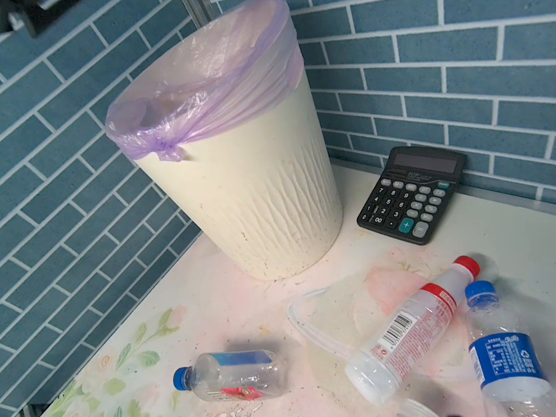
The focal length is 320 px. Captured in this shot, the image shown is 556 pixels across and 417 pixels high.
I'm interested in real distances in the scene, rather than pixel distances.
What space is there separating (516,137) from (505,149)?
0.076ft

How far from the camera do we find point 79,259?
1.994ft

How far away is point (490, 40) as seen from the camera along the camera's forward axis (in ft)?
1.25

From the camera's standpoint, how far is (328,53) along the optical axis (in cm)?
54.6

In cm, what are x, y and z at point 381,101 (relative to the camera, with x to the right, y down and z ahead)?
(16.5, -15.5, 53.9)

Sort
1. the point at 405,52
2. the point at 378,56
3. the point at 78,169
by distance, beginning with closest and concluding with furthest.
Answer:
1. the point at 405,52
2. the point at 378,56
3. the point at 78,169

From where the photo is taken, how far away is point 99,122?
59.2 centimetres

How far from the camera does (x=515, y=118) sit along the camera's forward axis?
0.42 m

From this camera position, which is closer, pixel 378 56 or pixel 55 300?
pixel 378 56

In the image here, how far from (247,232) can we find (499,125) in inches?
13.99

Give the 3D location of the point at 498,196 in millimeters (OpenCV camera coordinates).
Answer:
(329, -14, 487)

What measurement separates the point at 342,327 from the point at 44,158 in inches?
21.19

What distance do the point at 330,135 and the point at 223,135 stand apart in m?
0.38

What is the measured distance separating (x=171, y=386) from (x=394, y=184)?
1.548 feet

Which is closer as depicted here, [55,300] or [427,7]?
[427,7]

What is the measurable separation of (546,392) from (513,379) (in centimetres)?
2.6

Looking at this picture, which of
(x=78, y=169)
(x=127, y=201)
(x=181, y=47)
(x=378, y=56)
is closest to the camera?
(x=378, y=56)

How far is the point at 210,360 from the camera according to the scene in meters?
0.42

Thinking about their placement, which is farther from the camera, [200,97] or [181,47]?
[181,47]

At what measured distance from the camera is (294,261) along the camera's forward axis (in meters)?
0.51

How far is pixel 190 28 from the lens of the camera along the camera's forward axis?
0.68 m

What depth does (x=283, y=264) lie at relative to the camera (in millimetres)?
509

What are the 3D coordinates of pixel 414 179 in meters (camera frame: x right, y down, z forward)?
(0.218, -0.040, 0.524)
